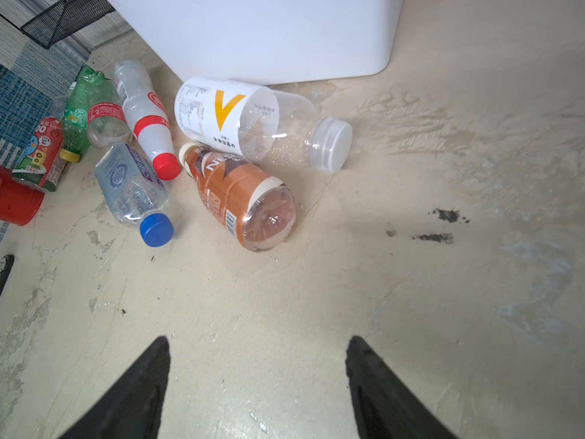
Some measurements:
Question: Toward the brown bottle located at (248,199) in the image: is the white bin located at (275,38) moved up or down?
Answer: down

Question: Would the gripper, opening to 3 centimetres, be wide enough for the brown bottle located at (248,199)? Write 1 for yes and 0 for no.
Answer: 0

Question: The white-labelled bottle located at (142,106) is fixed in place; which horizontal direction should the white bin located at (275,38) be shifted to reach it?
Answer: left

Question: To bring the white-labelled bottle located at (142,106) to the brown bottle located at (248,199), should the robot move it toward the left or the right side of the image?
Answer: right

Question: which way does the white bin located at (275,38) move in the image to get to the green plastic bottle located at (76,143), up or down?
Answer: down

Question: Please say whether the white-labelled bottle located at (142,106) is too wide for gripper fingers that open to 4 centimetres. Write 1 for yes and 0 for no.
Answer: 1

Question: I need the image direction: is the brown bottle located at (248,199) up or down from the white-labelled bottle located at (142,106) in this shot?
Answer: down

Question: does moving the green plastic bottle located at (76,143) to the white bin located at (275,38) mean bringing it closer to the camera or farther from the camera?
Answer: closer

